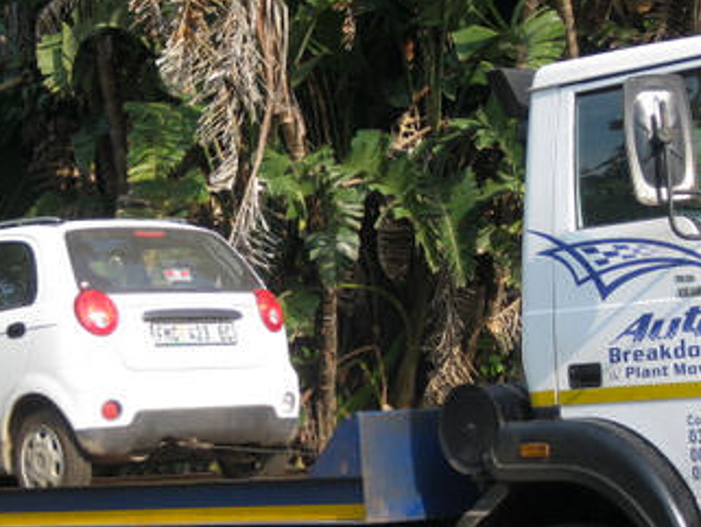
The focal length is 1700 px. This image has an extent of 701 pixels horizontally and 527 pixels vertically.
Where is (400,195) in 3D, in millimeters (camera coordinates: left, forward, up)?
(-387, 13188, 520)

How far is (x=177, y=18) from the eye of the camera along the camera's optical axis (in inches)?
489

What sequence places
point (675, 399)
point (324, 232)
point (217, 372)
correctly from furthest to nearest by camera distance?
point (324, 232), point (217, 372), point (675, 399)

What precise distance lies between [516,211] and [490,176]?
0.63m

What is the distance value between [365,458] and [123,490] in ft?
5.05

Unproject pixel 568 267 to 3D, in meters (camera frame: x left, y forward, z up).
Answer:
(-0.84, 6.59, -0.02)

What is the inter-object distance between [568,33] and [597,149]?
7037 mm

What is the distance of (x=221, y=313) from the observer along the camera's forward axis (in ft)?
30.2

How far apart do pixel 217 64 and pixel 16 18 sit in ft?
13.1

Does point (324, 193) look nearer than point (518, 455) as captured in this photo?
No

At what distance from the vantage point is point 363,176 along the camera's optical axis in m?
13.4

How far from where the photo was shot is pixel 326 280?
43.6 ft

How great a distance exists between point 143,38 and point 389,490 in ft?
25.8

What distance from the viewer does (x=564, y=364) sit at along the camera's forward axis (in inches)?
257

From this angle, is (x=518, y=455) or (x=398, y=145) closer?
(x=518, y=455)

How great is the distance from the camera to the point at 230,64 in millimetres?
12367

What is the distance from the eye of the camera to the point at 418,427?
6875 mm

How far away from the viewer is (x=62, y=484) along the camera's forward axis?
8766mm

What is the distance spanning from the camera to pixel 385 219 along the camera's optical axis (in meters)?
13.9

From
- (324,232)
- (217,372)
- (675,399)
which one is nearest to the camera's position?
(675,399)

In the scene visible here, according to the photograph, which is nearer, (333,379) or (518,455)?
(518,455)

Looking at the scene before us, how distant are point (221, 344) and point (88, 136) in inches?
272

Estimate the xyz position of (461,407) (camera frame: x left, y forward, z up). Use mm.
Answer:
(-438, 6650, -566)
